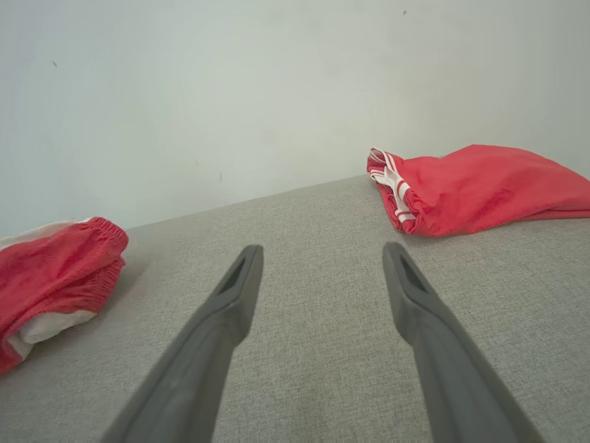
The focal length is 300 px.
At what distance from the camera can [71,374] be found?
0.222 metres

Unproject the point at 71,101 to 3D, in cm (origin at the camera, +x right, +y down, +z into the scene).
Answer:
(-37.2, -19.9, 54.9)

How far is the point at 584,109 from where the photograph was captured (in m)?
0.528

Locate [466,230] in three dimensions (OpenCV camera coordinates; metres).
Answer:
(0.151, 0.007, 0.245)

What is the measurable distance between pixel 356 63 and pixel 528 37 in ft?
1.024

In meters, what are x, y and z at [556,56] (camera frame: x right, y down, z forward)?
(0.478, -0.306, 0.495)

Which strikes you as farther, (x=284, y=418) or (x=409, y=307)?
(x=284, y=418)

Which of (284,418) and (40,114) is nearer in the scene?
(284,418)

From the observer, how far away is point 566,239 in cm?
21.5

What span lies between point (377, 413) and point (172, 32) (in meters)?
0.585

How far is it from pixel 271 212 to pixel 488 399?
0.343 m

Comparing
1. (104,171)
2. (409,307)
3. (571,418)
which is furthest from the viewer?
(104,171)

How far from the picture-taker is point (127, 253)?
370mm

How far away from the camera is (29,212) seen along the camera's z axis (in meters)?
0.632

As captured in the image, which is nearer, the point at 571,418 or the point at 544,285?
the point at 571,418

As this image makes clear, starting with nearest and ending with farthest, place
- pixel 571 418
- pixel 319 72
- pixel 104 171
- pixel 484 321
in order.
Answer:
pixel 571 418 → pixel 484 321 → pixel 319 72 → pixel 104 171

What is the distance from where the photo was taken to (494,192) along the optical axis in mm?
252

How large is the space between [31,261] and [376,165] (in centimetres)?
36.3

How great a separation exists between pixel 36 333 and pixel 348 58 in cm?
53.9

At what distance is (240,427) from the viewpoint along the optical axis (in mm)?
160

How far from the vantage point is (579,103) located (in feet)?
1.719

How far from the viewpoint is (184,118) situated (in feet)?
1.835
